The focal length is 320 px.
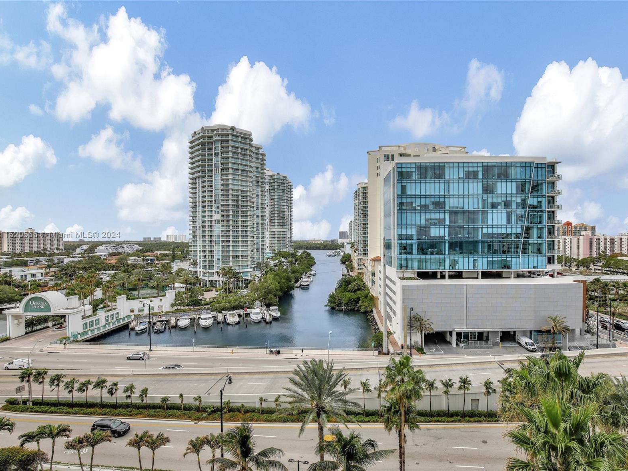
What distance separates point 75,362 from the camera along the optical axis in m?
36.5

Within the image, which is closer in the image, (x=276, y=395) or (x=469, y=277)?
(x=276, y=395)

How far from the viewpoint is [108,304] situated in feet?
223

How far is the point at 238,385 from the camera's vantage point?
27918mm

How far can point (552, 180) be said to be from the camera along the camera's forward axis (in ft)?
153

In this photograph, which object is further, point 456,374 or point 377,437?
point 456,374

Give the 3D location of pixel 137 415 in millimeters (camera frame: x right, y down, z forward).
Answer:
(-13409, 13702, 24368)

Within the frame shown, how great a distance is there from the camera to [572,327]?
133 feet

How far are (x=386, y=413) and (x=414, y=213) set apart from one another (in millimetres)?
33183

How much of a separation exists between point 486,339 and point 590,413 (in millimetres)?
36669

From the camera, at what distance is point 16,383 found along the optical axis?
30854 mm

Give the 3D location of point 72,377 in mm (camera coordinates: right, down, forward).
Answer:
(-23674, 13970, 31301)

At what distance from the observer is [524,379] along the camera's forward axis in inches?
521

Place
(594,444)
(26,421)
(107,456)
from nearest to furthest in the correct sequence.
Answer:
1. (594,444)
2. (107,456)
3. (26,421)

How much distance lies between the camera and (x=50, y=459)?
19791 mm

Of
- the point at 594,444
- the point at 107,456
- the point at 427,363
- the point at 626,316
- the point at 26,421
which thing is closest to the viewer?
the point at 594,444

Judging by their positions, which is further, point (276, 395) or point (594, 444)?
point (276, 395)

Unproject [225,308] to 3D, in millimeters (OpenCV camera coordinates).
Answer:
(-18807, 15689, 68529)

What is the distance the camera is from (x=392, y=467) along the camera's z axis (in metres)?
18.3

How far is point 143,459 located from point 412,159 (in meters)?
42.9

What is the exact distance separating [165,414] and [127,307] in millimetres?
48117

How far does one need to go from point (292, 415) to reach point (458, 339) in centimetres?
2653

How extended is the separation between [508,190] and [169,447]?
1848 inches
